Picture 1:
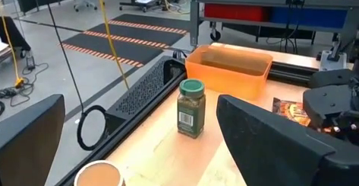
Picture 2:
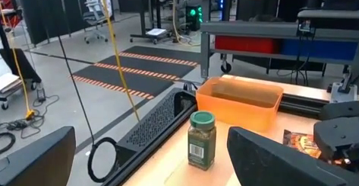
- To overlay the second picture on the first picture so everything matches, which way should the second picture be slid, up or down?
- up
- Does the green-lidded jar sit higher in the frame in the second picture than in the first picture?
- no
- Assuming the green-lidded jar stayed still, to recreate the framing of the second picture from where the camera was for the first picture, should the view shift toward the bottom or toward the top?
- toward the top
